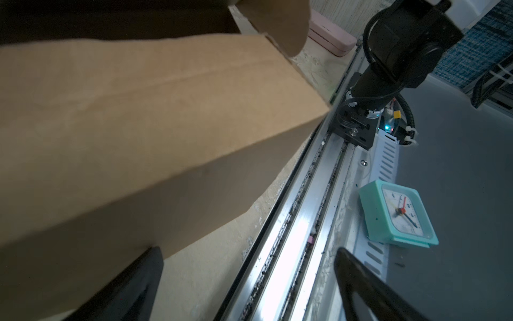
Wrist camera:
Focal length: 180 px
<question>Pushing the clock from its left side in the image, would it travel toward the middle or the edge of the photo?</question>
<answer>the edge</answer>
<question>For a narrow frame that holds only half the photo, right or left, which half should go in so the part of the box at [154, 127] is excluded?</question>
<answer>right</answer>
<question>Would rotating the camera to the right push the box at [154, 127] further from the centre of view?</question>
<answer>yes</answer>
<question>Moving sideways, through which edge could the clock leave the frame after the shorter trip: right or left?</question>
<answer>right</answer>
